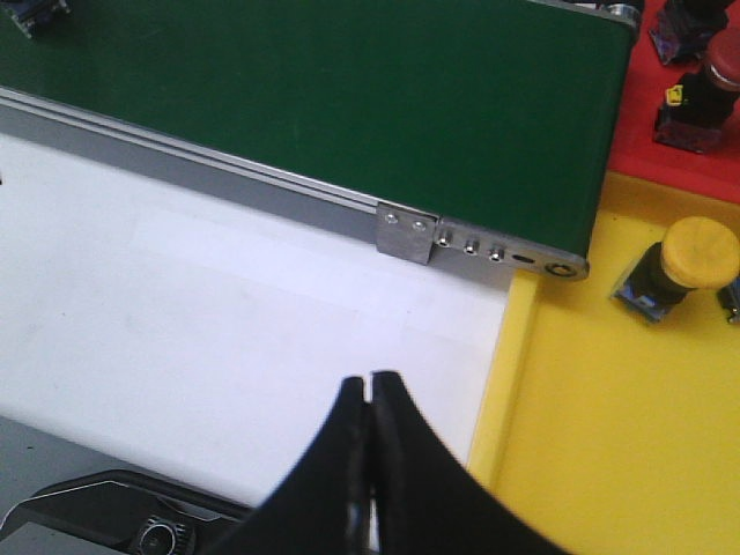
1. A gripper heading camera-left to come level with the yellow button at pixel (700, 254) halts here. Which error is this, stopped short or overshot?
Overshot.
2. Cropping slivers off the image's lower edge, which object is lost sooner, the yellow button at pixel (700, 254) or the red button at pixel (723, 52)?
The yellow button.
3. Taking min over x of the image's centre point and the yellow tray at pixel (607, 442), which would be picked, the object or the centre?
The centre.
